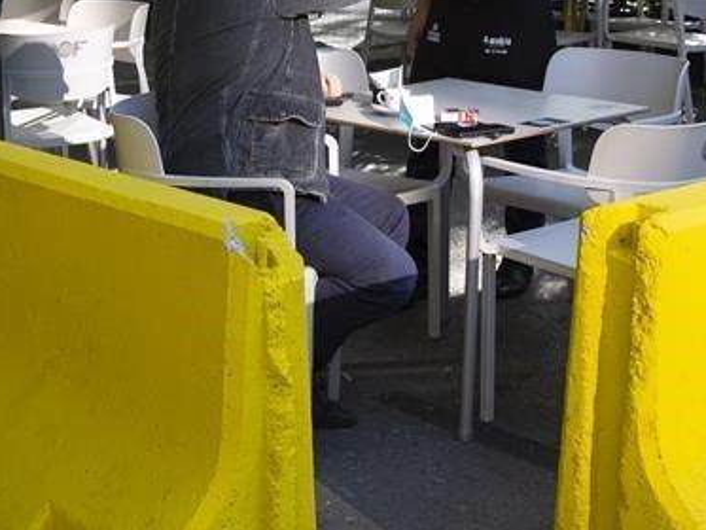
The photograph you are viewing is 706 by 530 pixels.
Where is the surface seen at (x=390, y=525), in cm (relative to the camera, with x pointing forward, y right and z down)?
(422, 9, 65)

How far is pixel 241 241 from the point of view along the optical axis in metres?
3.04

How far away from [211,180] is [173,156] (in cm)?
27

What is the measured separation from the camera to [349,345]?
5.55 metres

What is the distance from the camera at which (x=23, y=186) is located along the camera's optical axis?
3506mm

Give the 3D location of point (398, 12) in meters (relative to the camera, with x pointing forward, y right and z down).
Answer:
(12.14, 0.33, -1.87)

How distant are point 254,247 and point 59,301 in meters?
0.62

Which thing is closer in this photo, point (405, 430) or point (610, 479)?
point (610, 479)

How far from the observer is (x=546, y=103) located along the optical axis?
5414 mm

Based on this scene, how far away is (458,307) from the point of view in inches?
239

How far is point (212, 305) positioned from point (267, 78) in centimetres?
141

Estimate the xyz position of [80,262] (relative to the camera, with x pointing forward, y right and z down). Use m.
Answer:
(3.39, -0.57, 0.00)

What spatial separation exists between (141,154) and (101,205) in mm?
1063

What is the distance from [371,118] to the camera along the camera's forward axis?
5120 millimetres

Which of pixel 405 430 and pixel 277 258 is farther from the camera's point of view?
pixel 405 430

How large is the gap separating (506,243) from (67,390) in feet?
5.60

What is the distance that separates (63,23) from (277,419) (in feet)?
15.6

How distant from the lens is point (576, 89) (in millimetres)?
5656

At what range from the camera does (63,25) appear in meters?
7.31

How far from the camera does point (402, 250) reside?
4.55 metres
